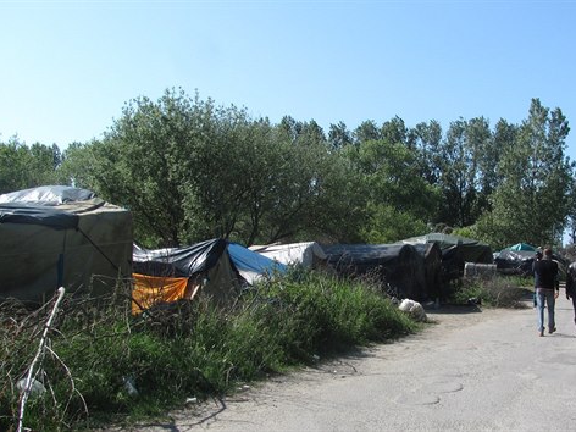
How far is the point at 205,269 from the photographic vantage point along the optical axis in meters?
14.1

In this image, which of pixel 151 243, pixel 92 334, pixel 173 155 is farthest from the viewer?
pixel 151 243

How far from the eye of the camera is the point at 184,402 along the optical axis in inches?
290

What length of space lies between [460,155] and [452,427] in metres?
72.5

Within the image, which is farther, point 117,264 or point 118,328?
point 117,264

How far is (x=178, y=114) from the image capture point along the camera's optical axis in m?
25.0

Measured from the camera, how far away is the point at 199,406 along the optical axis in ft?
23.9

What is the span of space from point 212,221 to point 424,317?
10818mm

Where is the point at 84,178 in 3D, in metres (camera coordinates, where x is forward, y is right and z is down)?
(29.54, -9.41, -1.73)

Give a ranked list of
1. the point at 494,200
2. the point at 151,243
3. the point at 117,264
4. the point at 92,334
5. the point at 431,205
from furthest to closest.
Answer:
the point at 431,205
the point at 494,200
the point at 151,243
the point at 117,264
the point at 92,334

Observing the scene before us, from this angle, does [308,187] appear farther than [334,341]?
Yes

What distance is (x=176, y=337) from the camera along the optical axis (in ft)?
27.7

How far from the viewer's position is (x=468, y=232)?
52.7 metres

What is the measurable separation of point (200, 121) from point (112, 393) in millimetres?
19281

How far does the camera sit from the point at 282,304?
35.7ft

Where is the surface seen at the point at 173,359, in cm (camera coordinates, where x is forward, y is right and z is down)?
(791, -143, 180)

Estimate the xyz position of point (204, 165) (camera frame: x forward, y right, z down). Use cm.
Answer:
(2472, -327, -199)

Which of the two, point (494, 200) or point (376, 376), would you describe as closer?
point (376, 376)

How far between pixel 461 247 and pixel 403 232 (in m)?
17.8

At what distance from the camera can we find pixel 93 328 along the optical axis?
24.3 ft

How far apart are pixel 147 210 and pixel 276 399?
1908cm

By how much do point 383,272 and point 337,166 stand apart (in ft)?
31.8

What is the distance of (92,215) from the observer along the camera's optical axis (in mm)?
11111
